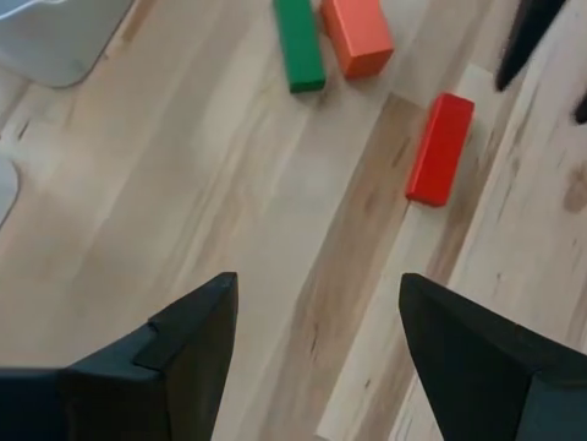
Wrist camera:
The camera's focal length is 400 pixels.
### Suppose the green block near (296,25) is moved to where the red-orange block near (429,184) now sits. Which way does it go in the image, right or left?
right

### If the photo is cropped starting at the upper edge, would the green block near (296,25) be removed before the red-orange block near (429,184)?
yes

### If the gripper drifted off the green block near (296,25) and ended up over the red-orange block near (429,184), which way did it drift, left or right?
right

